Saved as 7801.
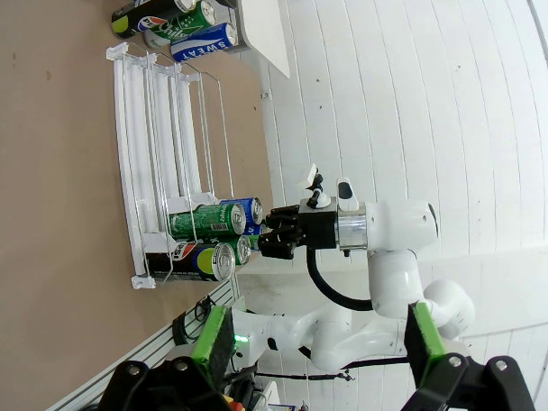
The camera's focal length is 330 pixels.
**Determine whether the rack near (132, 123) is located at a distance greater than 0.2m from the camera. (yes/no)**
yes

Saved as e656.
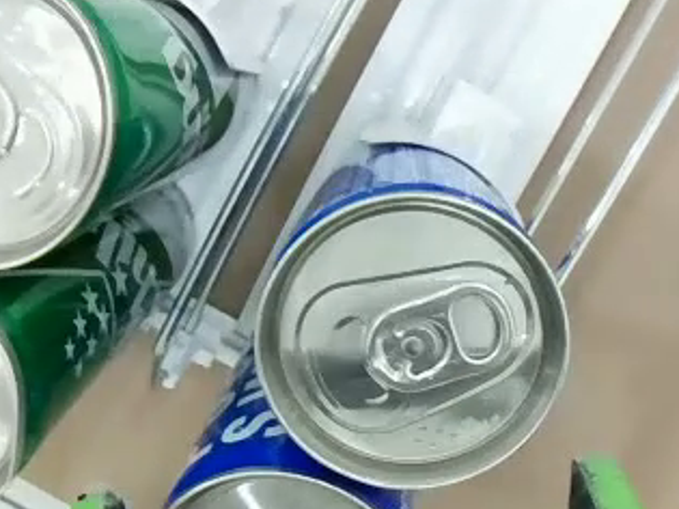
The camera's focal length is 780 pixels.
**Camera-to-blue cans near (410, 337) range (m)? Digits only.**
0.12

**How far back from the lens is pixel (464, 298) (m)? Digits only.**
0.12

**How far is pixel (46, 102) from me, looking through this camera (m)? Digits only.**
0.12

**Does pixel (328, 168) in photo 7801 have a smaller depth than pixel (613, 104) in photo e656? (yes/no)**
no

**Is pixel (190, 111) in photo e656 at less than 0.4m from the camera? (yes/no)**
yes

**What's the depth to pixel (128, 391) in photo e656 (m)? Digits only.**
0.29

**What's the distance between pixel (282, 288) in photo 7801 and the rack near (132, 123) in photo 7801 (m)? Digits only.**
1.81

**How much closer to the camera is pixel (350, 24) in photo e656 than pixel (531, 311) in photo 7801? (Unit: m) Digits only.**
1.30

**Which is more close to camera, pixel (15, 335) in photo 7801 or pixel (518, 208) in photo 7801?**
pixel (15, 335) in photo 7801

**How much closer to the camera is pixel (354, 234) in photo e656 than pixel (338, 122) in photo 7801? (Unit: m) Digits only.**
1.74

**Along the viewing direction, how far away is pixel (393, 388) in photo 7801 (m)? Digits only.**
1.78

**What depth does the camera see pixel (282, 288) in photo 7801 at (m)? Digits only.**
2.13

